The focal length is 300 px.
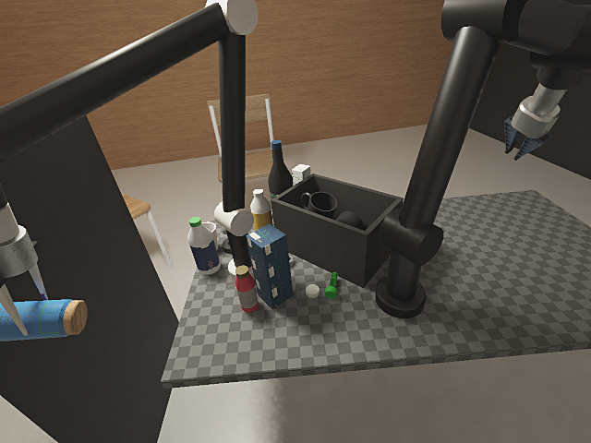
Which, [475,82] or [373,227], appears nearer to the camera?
[475,82]

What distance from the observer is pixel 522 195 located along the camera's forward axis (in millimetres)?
1093

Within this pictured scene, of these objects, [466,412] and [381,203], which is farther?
[466,412]

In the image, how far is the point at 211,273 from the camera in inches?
34.30

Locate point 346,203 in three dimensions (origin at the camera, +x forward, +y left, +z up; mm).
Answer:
(931, -157, 55)

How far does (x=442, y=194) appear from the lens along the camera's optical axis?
1.853 ft

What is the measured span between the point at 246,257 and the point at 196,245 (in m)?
0.137

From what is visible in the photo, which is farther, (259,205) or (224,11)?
(259,205)

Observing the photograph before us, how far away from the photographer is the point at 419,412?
1.152m

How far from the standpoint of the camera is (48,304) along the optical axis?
532 mm

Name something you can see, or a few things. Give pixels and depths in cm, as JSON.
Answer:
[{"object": "bottle", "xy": [260, 209], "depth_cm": 93.1}, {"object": "jar", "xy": [44, 319], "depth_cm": 51.4}]

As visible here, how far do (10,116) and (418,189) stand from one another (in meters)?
0.622

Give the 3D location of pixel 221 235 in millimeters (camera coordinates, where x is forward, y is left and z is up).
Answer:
(1023, 250, -48)

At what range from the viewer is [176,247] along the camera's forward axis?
83.45 inches

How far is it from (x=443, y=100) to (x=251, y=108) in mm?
1785

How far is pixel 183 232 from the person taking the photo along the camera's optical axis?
2275mm

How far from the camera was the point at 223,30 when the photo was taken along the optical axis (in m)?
0.551

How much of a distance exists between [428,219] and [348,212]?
13.81 inches
